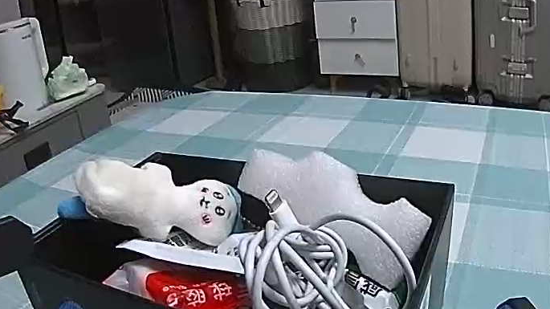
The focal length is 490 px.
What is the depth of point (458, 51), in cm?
179.5
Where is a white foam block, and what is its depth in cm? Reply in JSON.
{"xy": [320, 187], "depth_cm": 22.7}
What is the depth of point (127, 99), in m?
2.409
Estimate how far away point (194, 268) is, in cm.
22.5
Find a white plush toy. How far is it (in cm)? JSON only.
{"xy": [124, 194], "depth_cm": 22.0}
